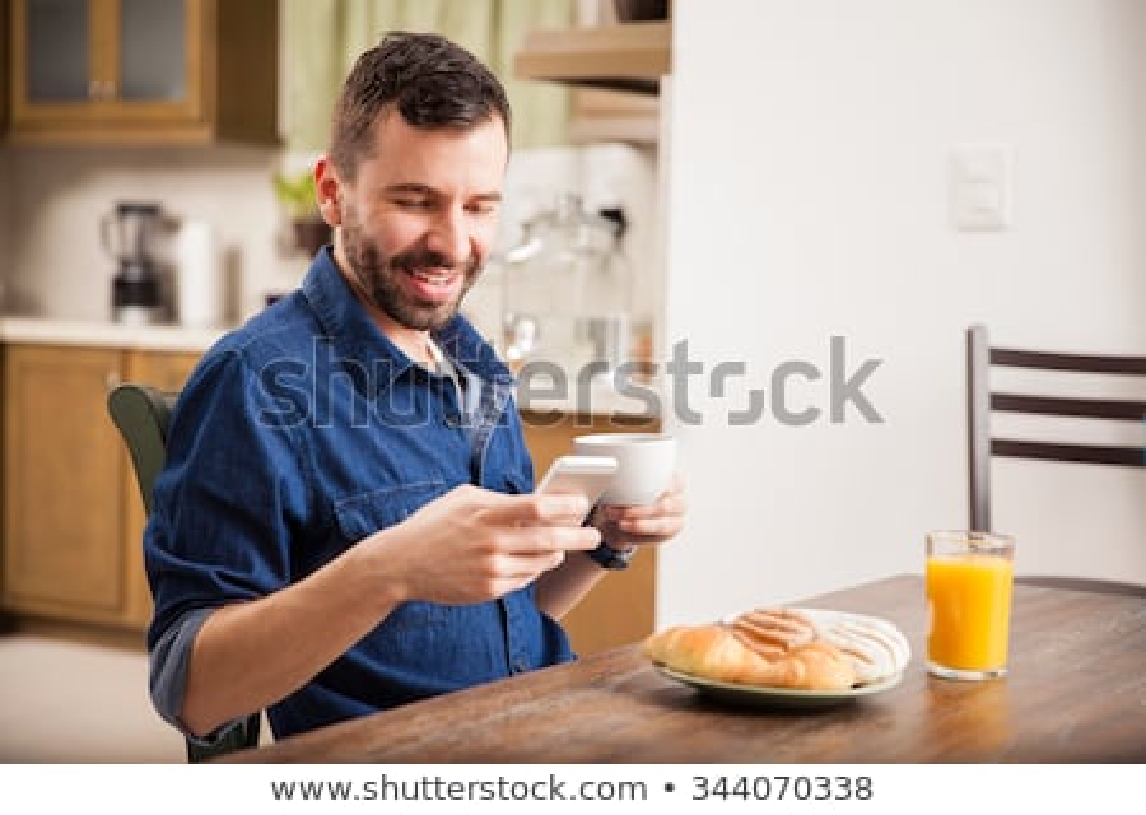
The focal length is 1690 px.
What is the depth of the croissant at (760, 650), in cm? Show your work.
Endpoints: (644, 650), (910, 650)
True size ≈ 18.5 cm
Size in pixels = 910 - 644 = 266 px
Distance from the camera = focal length · true size / size in pixels = 1690 · 18.5 / 266 = 117.5 cm
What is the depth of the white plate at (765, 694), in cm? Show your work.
Endpoints: (661, 676), (898, 683)
True size ≈ 15.9 cm
Size in pixels = √((898 - 661)² + (683 - 676)²) = 237 px
Distance from the camera = focal length · true size / size in pixels = 1690 · 15.9 / 237 = 113.4 cm
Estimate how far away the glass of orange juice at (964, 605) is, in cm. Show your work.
Endpoints: (970, 531), (966, 679)
True size ≈ 11.2 cm
Size in pixels = √((970 - 966)² + (679 - 531)²) = 148 px
Distance from the camera = focal length · true size / size in pixels = 1690 · 11.2 / 148 = 127.9 cm
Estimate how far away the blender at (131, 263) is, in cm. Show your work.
Endpoints: (131, 201), (134, 323)
True size ≈ 34.1 cm
Size in pixels = √((134 - 131)² + (323 - 201)²) = 122 px
Distance from the camera = focal length · true size / size in pixels = 1690 · 34.1 / 122 = 472.4 cm
